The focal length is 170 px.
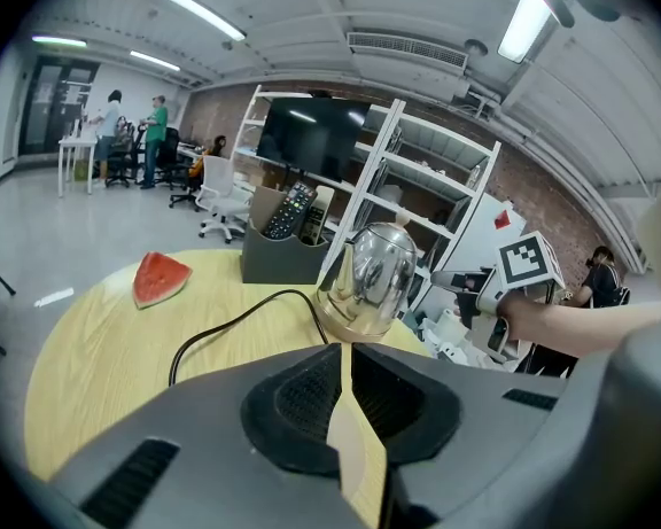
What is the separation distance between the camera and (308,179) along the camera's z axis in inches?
92.84

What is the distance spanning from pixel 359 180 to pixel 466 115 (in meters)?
1.669

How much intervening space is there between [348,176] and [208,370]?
2.396 meters

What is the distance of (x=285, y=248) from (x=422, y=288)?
1564 mm

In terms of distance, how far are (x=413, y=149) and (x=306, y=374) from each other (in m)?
2.451

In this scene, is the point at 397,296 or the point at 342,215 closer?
the point at 397,296

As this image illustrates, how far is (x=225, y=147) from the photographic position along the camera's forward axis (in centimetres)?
285.5

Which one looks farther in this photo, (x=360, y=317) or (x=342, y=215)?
(x=342, y=215)

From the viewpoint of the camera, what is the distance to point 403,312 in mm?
1656

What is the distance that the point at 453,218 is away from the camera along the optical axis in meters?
1.636

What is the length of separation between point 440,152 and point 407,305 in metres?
1.799

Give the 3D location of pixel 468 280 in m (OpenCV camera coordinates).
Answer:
(0.204, 0.026, 0.212)

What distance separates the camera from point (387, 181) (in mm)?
1962

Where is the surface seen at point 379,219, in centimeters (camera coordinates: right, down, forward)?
(62.6, -58.0, 213.3)

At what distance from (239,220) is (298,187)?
2.272m

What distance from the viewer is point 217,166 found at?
164.3 centimetres

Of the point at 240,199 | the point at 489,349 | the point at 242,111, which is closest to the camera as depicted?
the point at 489,349

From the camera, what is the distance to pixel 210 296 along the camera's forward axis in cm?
24.3

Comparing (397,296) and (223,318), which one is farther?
(397,296)

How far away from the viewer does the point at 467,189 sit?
1150mm

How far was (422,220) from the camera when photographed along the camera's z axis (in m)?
1.403

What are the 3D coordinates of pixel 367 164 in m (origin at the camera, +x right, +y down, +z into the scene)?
(0.338, -0.937, 1.453)

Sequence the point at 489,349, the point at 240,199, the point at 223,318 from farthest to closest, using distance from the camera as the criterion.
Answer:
the point at 240,199
the point at 223,318
the point at 489,349
